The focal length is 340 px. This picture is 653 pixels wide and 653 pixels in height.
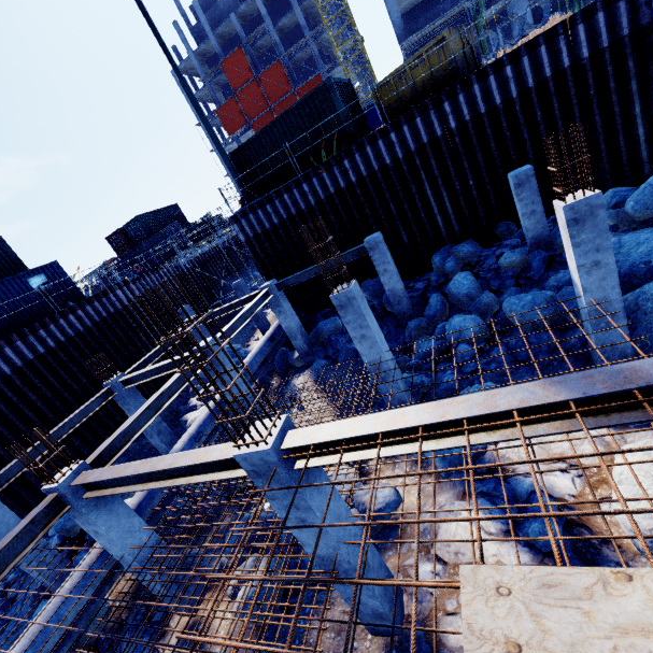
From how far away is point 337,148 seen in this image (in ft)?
48.4

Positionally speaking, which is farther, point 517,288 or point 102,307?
point 102,307

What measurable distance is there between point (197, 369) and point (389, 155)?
1064cm

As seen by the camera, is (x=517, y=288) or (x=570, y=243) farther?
(x=517, y=288)

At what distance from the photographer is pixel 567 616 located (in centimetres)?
178

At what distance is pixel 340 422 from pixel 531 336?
771 centimetres

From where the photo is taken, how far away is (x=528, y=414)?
3.30 m

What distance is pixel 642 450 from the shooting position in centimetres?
245

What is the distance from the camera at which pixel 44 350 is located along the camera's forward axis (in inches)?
596

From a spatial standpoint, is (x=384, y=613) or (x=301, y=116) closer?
(x=384, y=613)

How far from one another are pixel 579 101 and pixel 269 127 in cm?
1160

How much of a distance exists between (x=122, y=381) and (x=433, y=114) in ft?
49.3

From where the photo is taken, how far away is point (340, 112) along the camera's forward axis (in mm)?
13982

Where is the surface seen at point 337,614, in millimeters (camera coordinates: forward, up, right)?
(6361, -5347, 195)

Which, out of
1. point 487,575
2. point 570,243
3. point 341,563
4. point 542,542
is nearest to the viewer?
point 487,575

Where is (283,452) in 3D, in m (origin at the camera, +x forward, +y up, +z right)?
(4.31, -1.58, -0.54)

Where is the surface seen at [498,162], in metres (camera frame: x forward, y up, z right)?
(12.61, 5.93, 6.24)

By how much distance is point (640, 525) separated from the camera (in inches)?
169

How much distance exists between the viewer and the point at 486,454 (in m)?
7.39

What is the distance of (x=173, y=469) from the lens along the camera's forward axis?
5.42 meters

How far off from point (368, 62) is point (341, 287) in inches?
1401

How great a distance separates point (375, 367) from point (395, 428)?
18.5ft

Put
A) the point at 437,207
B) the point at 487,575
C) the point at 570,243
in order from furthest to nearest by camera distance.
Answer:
the point at 437,207 > the point at 570,243 > the point at 487,575
